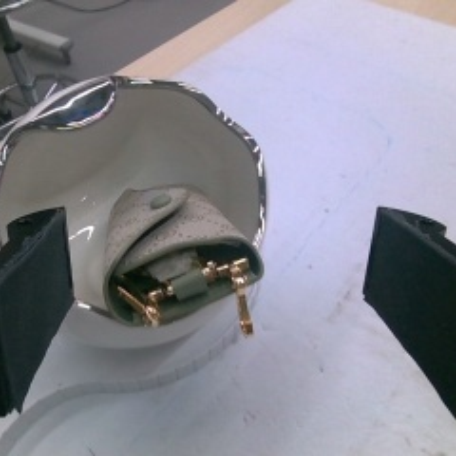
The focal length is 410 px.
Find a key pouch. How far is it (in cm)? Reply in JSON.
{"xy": [181, 259], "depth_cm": 15.9}
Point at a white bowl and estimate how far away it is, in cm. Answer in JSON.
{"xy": [122, 133], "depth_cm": 23.7}
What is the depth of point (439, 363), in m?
0.08
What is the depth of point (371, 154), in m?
0.32
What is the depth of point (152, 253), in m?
0.16
